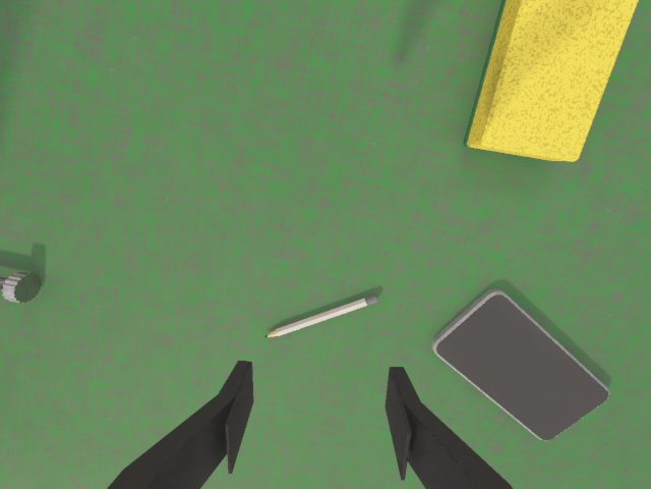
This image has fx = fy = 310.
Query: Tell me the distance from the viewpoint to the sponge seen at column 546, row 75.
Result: Approximately 18 cm.
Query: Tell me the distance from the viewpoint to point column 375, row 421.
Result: Approximately 30 cm.
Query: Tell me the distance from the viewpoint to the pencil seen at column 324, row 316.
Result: Approximately 26 cm.
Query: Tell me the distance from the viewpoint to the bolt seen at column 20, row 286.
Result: Approximately 24 cm.
